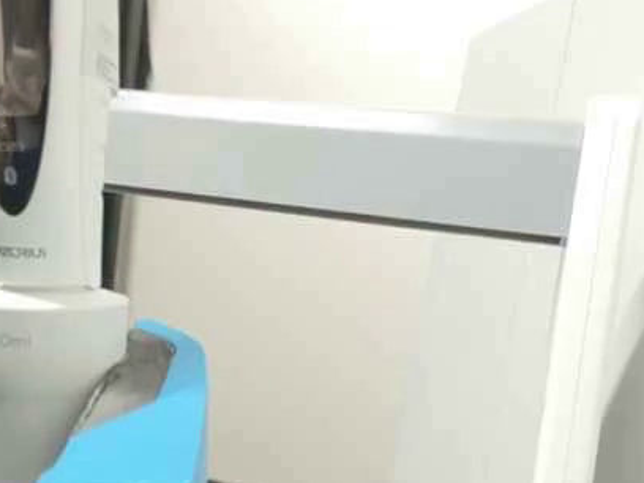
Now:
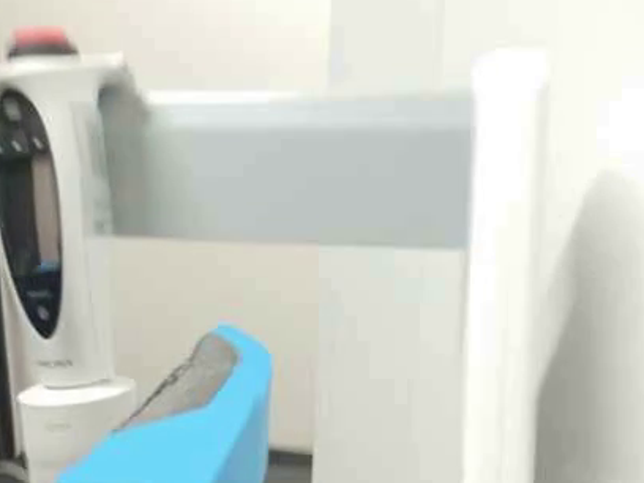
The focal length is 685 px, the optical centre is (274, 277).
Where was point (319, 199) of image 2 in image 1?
[449, 190]
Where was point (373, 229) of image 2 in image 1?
[489, 216]
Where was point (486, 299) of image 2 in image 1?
[577, 274]
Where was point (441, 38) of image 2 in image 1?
[555, 105]
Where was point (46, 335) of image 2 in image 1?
moved
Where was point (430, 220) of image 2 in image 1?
[536, 212]
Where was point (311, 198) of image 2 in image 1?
[443, 188]
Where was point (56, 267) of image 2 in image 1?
moved
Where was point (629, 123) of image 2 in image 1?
out of view
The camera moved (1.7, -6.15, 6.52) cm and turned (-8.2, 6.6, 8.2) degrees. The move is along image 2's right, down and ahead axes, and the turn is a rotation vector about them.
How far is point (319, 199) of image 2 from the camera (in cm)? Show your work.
Same point in image 1: (449, 190)
Lens distortion: small
Corrected for the turn = (449, 190) rotated by (8.2, -6.6, -8.2) degrees = (350, 72)
Shift in y = 72 - 199 = -127 px
Pixels from centre = 72 - 277 = -205 px
Depth = (focal length × move down - pixels from centre × move ahead) / shift = (685 × (-6.15) - (-205) × 6.52) / (-127) = (-4212.75 - (-1336.6)) / (-127) = -2876.15 / (-127) = 22.6 cm
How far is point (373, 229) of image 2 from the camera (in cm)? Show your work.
Same point in image 1: (489, 216)
Lens distortion: small
Corrected for the turn = (489, 216) rotated by (8.2, -6.6, -8.2) degrees = (392, 94)
Shift in y = 94 - 229 = -135 px
Pixels from centre = 94 - 277 = -183 px
Depth = (focal length × move down - pixels from centre × move ahead) / shift = (685 × (-6.15) - (-183) × 6.52) / (-135) = (-4212.75 - (-1193.16)) / (-135) = -3019.59 / (-135) = 22.4 cm
